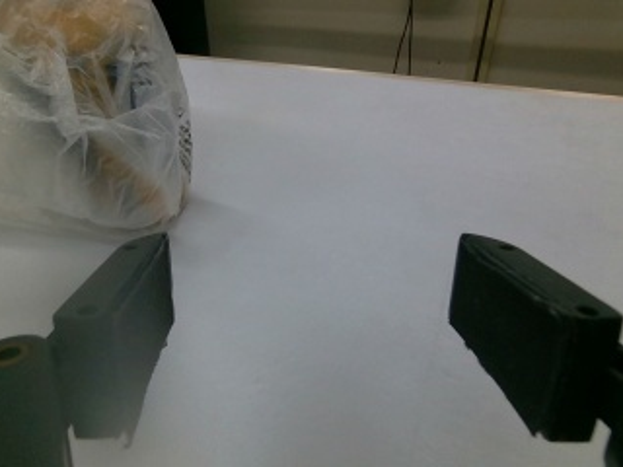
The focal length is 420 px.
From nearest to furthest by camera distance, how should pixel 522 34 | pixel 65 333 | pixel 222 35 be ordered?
pixel 65 333, pixel 522 34, pixel 222 35

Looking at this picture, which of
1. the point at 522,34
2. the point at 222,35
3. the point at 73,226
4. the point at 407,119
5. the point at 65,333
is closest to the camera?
the point at 65,333

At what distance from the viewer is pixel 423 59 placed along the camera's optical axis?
1509 millimetres

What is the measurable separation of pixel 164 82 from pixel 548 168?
27.5 cm

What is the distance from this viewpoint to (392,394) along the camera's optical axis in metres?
0.18

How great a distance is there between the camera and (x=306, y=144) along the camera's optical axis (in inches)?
14.60

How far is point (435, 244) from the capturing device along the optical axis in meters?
0.26

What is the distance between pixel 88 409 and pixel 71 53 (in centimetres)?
22.1

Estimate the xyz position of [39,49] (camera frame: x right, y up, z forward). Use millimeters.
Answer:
(-147, 100, 215)

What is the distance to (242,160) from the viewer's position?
35.4cm

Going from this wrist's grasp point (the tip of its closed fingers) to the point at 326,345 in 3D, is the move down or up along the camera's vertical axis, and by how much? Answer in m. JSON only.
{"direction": "down", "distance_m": 0.045}

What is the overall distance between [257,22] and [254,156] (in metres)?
1.54

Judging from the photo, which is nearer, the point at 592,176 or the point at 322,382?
the point at 322,382

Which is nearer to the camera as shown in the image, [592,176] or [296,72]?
[592,176]

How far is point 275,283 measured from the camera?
240 mm

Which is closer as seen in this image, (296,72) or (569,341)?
(569,341)

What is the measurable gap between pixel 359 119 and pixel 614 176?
201 mm

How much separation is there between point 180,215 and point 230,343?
12.6 centimetres

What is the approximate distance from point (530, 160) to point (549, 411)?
302 mm

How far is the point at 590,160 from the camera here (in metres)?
0.33

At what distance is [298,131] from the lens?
1.285ft

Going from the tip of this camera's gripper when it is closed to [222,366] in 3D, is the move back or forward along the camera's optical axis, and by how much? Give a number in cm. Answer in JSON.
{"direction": "forward", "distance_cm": 8.2}

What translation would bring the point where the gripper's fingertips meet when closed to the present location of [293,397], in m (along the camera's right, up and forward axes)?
(-0.007, -0.062, 0.069)

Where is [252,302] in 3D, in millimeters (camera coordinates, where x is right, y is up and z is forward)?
(-33, -38, 228)

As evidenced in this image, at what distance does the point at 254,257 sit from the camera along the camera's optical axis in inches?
10.15

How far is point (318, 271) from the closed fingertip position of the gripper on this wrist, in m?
0.14

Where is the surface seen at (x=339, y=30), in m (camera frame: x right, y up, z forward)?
(0.101, 0.748, 1.566)
